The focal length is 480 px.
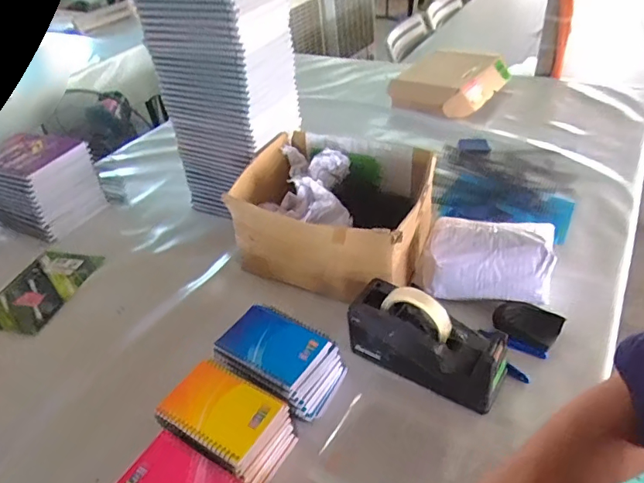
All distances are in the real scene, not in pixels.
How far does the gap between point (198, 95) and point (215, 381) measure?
1.551 ft

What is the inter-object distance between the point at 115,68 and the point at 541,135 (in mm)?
1460

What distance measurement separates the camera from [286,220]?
68.1cm

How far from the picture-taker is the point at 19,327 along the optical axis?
767mm

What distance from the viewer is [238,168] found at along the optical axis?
0.88 metres

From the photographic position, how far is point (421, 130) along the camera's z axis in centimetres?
115.6

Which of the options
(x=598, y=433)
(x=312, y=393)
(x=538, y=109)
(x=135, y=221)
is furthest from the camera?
(x=538, y=109)

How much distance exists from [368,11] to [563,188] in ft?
6.15

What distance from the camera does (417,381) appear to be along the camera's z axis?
629 mm

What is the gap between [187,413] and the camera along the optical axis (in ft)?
1.80

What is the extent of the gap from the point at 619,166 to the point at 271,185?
70.1 centimetres

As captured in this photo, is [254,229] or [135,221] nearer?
[254,229]

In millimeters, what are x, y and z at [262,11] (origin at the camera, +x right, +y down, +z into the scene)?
(-97, -373, 780)

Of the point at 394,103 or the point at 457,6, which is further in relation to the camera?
the point at 457,6

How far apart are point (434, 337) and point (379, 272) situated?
0.12 metres

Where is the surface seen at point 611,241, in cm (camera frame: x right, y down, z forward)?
(49.2, -0.1, 80.3)

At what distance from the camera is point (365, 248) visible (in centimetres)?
65.6

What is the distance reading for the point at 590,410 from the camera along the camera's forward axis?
36.6cm

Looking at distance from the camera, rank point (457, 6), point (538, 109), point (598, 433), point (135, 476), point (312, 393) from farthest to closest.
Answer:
point (457, 6)
point (538, 109)
point (312, 393)
point (135, 476)
point (598, 433)

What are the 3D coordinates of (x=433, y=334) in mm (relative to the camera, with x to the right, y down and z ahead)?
(140, 117, 599)

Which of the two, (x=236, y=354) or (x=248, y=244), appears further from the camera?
(x=248, y=244)

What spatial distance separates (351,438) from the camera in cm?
58.6

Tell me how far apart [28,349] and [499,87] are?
1.22 meters
